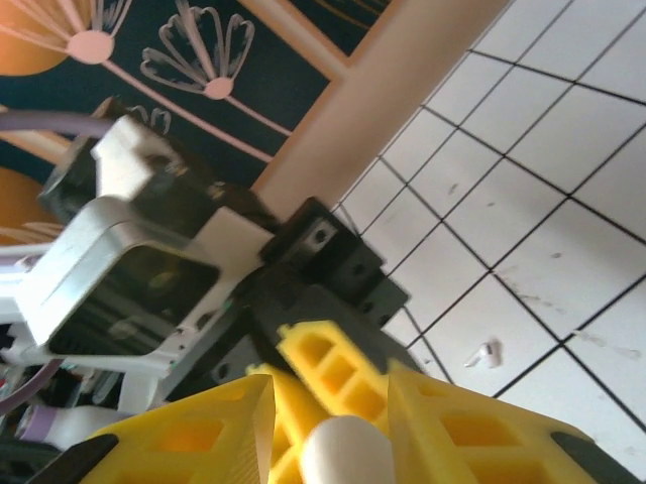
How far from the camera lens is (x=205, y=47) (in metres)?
0.565

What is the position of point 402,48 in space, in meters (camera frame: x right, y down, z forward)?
(0.127, -0.316, 0.634)

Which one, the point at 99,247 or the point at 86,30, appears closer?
the point at 99,247

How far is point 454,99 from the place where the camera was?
0.562m

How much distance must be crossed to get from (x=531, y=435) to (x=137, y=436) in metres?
0.062

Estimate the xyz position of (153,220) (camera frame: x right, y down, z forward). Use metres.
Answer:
(-0.048, -0.007, 0.114)

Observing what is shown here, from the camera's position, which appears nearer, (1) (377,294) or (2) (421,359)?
(1) (377,294)

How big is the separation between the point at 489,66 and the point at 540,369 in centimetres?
40.8

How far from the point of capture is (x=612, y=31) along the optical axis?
1.362 feet

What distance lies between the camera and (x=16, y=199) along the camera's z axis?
605 millimetres

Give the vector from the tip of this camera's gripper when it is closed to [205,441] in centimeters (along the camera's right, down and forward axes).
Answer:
(-2.3, 0.1, -2.1)

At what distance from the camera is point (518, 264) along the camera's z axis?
385mm

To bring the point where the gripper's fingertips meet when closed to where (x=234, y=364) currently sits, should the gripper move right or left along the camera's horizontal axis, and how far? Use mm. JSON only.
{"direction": "left", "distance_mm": 34}

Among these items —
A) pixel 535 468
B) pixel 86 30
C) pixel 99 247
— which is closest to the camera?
pixel 535 468

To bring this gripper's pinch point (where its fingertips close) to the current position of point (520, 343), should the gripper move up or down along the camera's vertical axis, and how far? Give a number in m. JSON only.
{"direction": "down", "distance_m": 0.052}

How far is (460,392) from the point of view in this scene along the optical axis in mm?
77

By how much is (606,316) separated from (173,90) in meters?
0.593

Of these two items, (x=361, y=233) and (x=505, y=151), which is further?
(x=361, y=233)

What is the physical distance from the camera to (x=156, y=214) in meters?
0.114

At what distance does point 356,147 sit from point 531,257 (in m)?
0.399

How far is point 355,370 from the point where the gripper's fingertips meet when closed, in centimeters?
3.2

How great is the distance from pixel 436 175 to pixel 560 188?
165mm

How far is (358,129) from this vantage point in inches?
27.02

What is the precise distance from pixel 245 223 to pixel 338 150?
575 millimetres

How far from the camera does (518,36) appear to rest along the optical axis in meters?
0.518

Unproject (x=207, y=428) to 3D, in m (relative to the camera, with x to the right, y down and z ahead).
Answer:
(-0.021, 0.032, 0.071)

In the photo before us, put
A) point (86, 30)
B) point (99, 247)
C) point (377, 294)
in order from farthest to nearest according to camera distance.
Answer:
point (86, 30), point (377, 294), point (99, 247)
